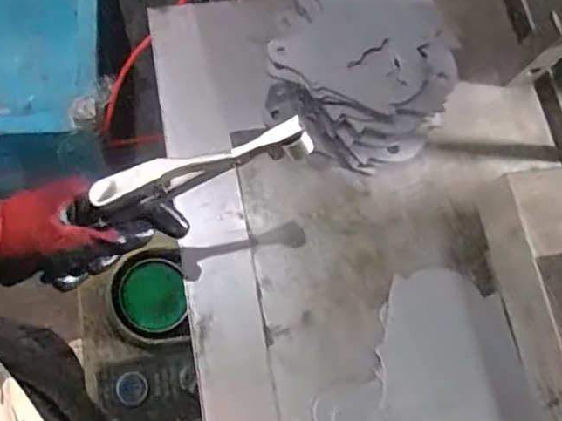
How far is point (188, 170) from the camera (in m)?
0.42
